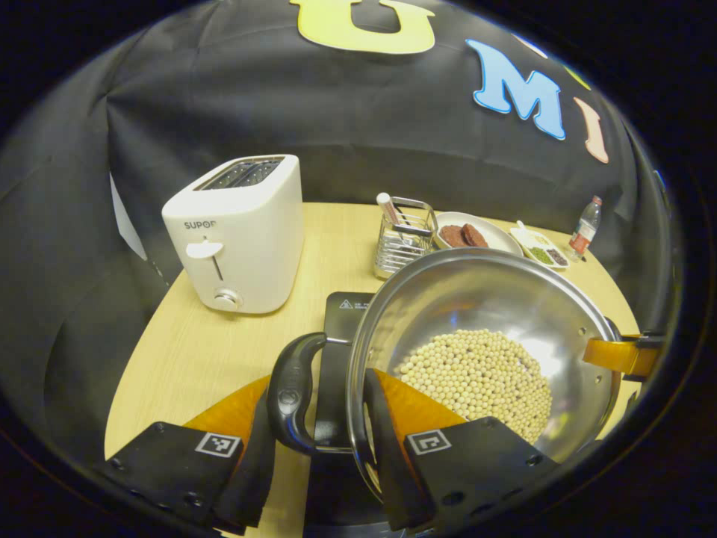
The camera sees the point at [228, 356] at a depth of 9.0 in.
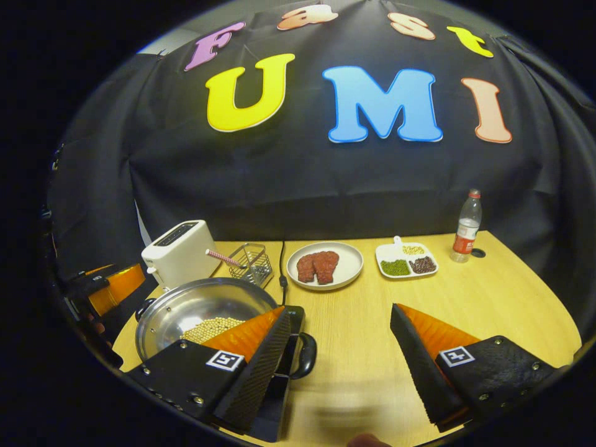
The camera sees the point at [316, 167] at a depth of 22.5 in.
